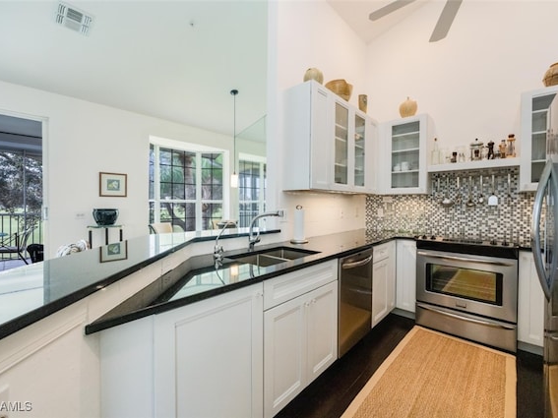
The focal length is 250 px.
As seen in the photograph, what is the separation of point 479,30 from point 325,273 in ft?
11.1

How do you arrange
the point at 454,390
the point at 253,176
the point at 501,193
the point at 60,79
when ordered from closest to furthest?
the point at 454,390, the point at 501,193, the point at 60,79, the point at 253,176

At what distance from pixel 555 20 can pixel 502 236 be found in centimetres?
220

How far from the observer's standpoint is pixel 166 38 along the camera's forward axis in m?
2.84

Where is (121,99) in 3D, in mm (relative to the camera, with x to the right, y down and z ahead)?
(-2612, -1812, 4144)

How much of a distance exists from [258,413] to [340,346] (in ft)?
2.76

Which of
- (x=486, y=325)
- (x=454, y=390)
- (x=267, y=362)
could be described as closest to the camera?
(x=267, y=362)

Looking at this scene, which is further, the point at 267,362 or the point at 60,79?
the point at 60,79

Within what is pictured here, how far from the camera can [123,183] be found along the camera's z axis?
4530 millimetres

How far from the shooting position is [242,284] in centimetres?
122

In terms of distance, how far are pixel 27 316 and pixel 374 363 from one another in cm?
222

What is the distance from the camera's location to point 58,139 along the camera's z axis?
3840 millimetres

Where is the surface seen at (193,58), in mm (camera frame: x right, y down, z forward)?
(-1103, -1940, 3221)

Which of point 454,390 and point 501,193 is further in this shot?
point 501,193

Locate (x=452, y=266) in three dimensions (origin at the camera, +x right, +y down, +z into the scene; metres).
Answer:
(1.69, 0.56, 2.44)

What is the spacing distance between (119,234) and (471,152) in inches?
211

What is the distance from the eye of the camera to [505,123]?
273 centimetres

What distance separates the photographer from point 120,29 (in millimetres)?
2669

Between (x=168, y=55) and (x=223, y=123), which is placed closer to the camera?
(x=168, y=55)

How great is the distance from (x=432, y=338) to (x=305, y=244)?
154cm

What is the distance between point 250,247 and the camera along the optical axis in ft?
6.64

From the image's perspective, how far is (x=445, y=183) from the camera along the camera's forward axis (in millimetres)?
3037

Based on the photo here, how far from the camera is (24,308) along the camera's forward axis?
60 cm
